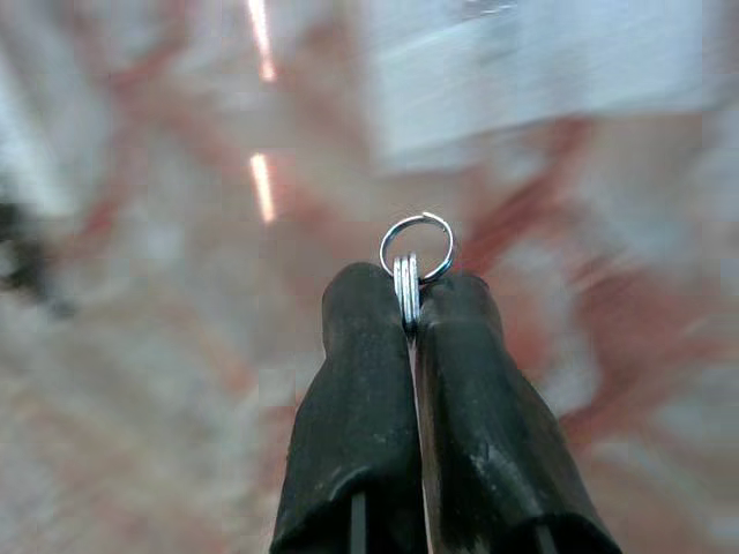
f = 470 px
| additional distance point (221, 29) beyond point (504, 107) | 29 mm |
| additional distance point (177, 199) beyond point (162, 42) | 35 mm |
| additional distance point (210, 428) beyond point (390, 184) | 122 mm |
